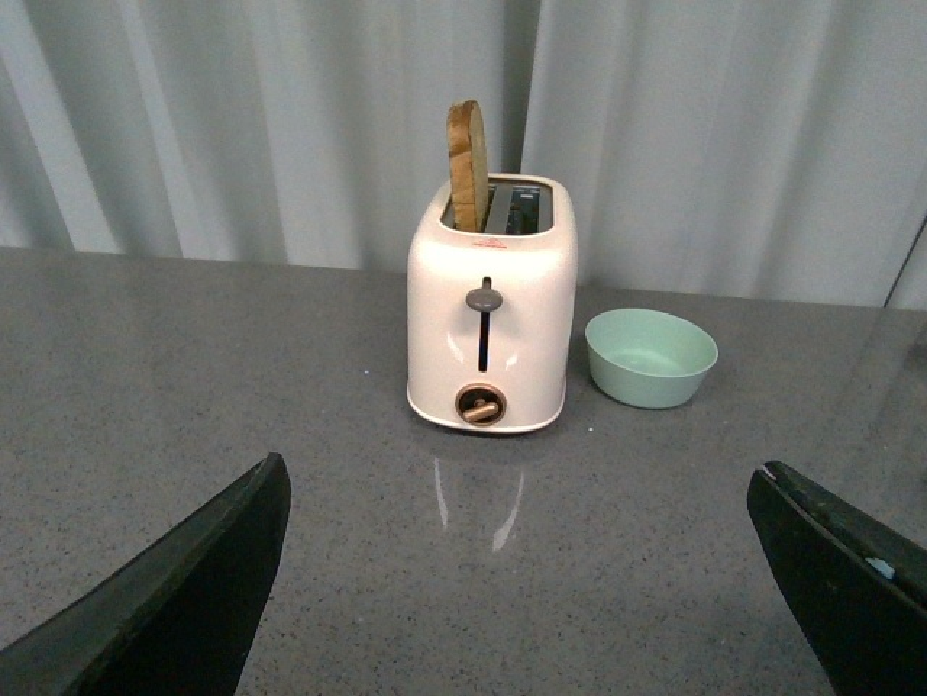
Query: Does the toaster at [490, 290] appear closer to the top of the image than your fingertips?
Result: yes
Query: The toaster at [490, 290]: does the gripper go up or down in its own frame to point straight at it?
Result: down
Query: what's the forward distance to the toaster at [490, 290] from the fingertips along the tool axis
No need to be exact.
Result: 28 centimetres
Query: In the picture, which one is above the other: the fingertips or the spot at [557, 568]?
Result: the fingertips
